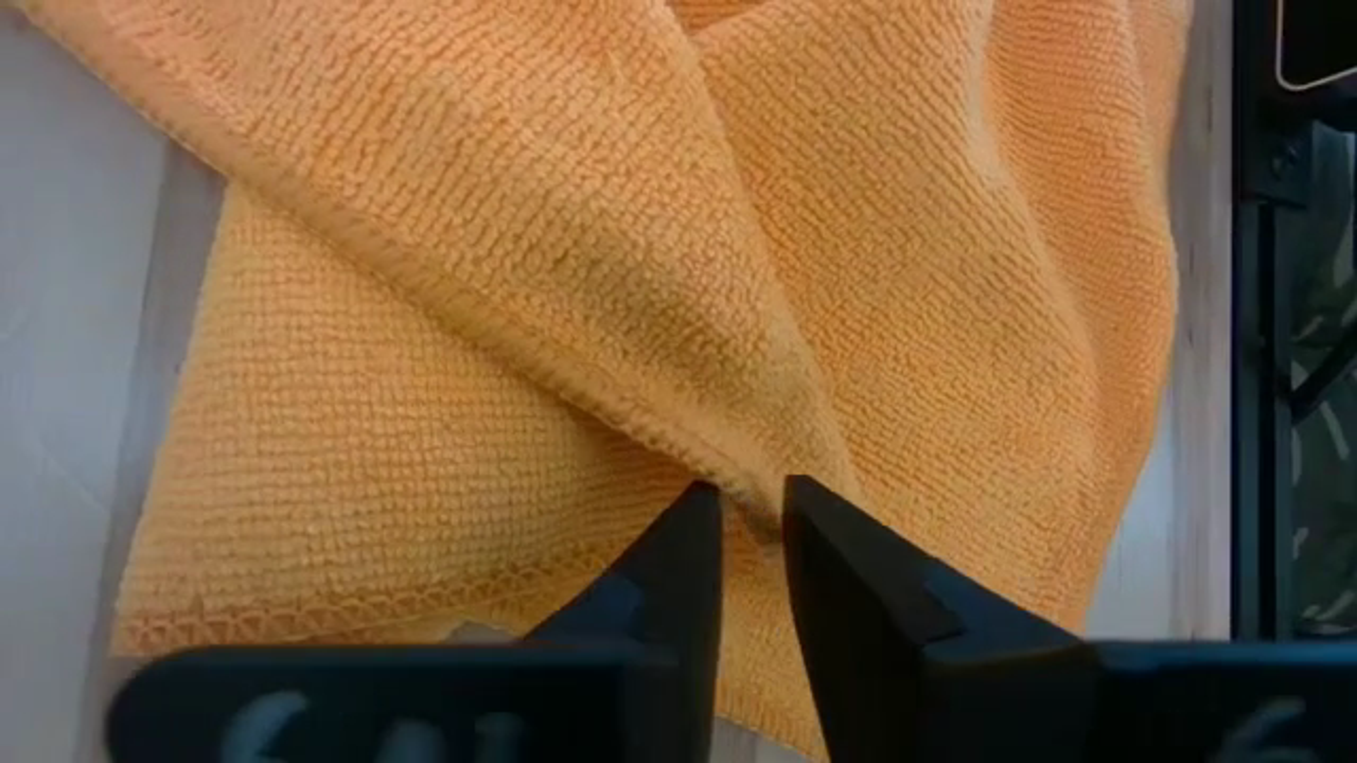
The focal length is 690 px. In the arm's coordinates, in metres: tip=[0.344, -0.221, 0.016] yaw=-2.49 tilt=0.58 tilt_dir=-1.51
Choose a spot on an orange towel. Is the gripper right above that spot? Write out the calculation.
Orange towel: at (747, 471)
Spot straight below the gripper: (748, 508)
Gap right in the image ≈ -0.001 m
Gap up in the image ≈ 0.006 m
Image right, in the arm's axes = (cos(yaw), sin(yaw)) = (cos(-2.49), sin(-2.49)) = (-0.795, -0.606)
Image up, in the arm's axes = (-sin(yaw), cos(yaw)) = (0.606, -0.795)
Move = gap right × image right + gap up × image up = -0.001 × (-0.795, -0.606) + 0.006 × (0.606, -0.795) = (0.004, -0.004) m
Goal = tip + move = (0.344, -0.221) + (0.004, -0.004) = (0.348, -0.225) m
Distance to move = √(0.004² + (-0.004)²) = 0.006 m
Lined up (within 0.02 m)? 0.006 < 0.02, so yes
